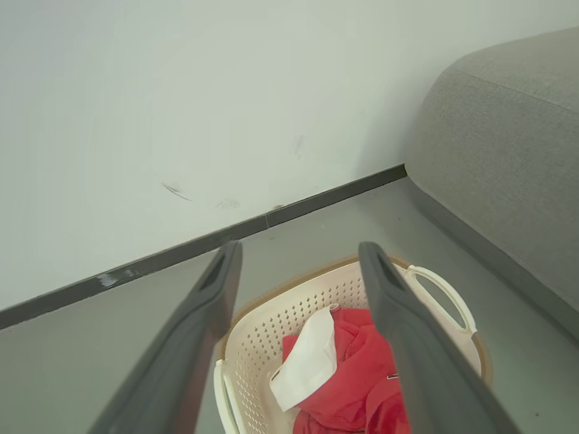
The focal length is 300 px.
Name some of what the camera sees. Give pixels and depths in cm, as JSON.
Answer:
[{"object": "basket", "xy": [265, 344], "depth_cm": 43.2}, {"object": "clothing", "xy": [356, 374], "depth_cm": 34.8}]

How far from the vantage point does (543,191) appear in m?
0.350

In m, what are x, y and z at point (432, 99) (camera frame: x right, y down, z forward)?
(0.248, -0.202, 0.487)

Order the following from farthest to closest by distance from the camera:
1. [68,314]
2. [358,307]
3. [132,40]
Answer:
[68,314] > [358,307] > [132,40]

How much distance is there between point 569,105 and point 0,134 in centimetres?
73.2

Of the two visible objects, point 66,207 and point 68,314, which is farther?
point 68,314

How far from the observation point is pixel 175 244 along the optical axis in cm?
63.2

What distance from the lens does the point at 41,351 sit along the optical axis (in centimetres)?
53.8

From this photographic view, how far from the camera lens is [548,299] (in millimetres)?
408

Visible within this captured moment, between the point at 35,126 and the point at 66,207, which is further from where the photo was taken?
the point at 66,207

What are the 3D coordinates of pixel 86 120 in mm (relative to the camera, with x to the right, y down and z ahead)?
(-290, -138, 427)

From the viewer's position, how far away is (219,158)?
1.786 ft

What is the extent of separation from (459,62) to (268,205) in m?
0.448

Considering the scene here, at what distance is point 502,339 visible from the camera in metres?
0.450

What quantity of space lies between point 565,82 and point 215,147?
0.519 meters

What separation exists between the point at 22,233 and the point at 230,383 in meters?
0.437

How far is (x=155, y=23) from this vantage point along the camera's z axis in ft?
1.257

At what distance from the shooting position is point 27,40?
1.135ft
